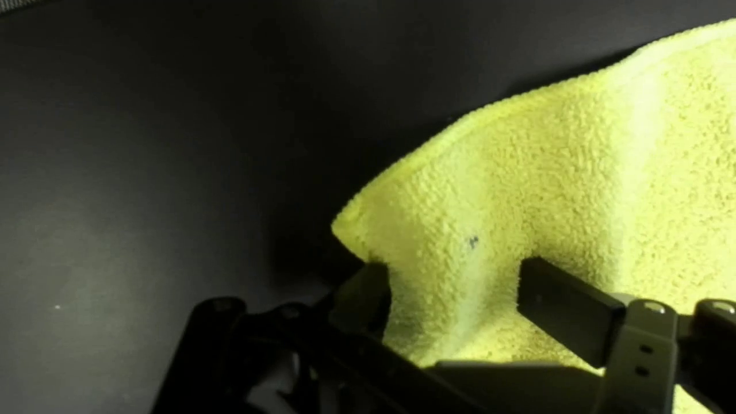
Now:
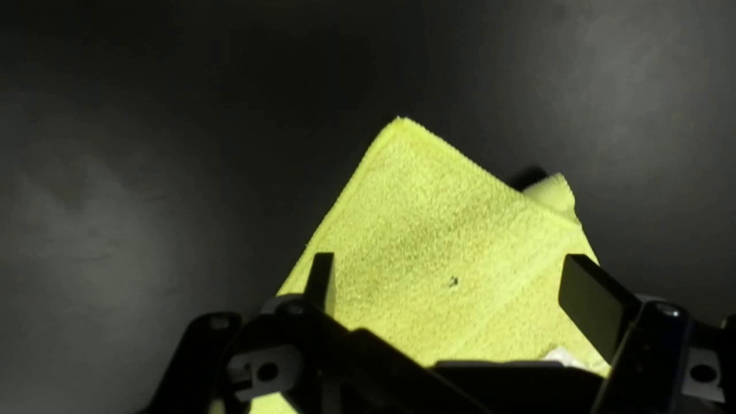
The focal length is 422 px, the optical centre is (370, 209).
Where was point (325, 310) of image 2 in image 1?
on the gripper
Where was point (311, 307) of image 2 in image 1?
on the gripper
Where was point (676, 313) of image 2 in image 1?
on the gripper
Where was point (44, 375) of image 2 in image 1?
out of view
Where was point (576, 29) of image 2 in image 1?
out of view
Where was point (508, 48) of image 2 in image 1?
out of view
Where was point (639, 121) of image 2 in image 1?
out of view
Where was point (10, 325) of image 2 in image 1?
out of view
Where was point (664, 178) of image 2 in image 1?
out of view
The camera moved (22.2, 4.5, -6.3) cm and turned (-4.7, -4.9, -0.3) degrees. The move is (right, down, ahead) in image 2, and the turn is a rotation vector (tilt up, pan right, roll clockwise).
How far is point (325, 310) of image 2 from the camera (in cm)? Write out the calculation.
Match in image 1: it moves with the camera, so can't triangulate
Estimated depth ≈ 12.8 cm
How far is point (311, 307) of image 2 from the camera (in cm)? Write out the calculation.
Match in image 1: it moves with the camera, so can't triangulate
Estimated depth ≈ 11.7 cm
